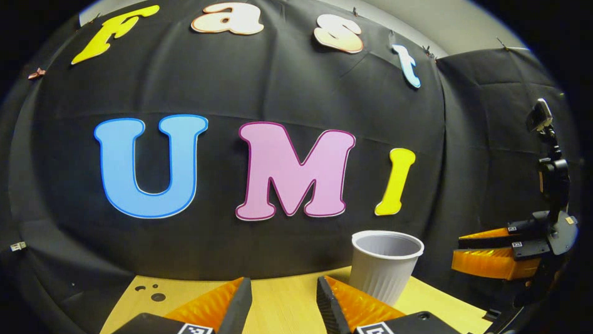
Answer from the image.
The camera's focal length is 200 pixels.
depth from camera for the surface at (379, 106)
I need it in cm.
Roughly 66.2 centimeters
Is it the case that the surface at (115, 141) lies farther from the camera than the surface at (230, 60)?
Nope
Which lies at a shorter distance from the camera: the surface at (347, 224) or the surface at (176, 78)?
The surface at (176, 78)
